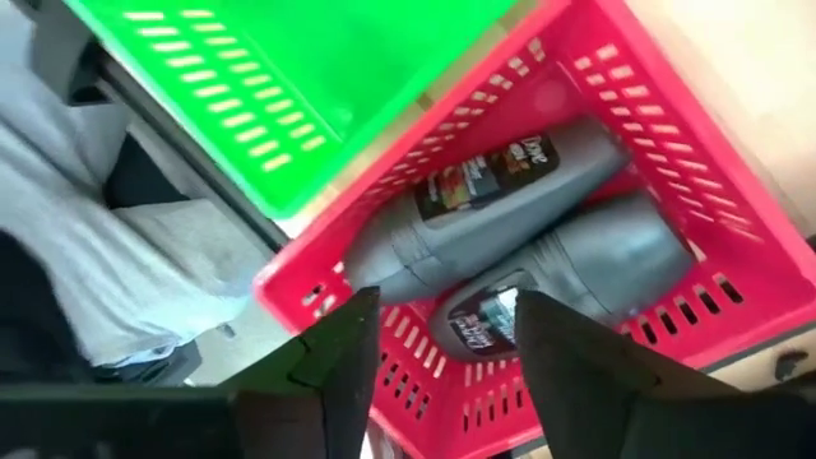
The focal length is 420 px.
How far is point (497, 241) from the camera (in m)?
0.15
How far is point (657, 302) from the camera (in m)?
0.14
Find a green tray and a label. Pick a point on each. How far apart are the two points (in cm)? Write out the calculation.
Green tray: pixel (284, 77), depth ≈ 18.3 cm
Label: pixel (472, 184), depth ≈ 14.4 cm
Offset across the image ≈ 9.3 cm
Depth offset = 18.3 − 14.4 = 3.9 cm
Distance = √(offset across the image² + depth offset²) = √(9.3² + 3.9²) = 10.1 cm
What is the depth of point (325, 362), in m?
0.07
